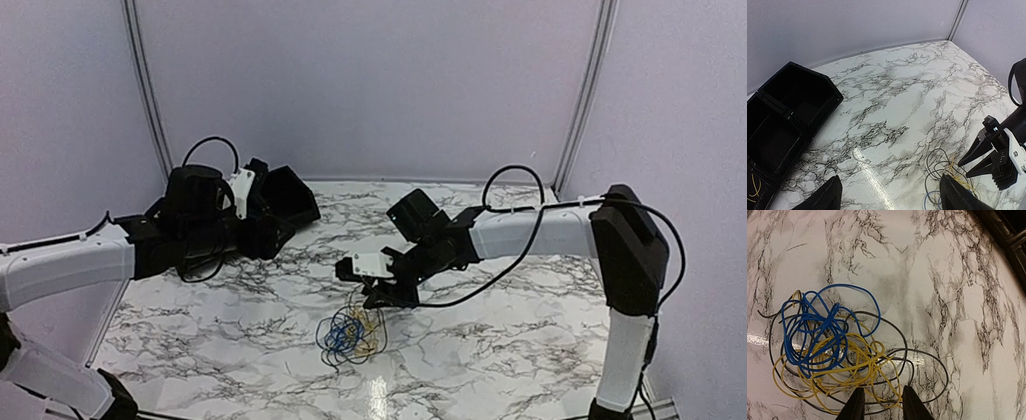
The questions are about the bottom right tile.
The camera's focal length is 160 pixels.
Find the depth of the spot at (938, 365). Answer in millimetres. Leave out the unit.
167
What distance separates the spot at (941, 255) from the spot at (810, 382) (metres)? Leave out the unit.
0.223
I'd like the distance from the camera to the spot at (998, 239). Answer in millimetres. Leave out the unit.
223
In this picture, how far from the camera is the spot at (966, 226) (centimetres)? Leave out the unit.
23.1
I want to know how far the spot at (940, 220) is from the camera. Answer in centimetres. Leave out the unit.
21.9
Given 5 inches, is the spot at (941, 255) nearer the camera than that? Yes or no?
No.
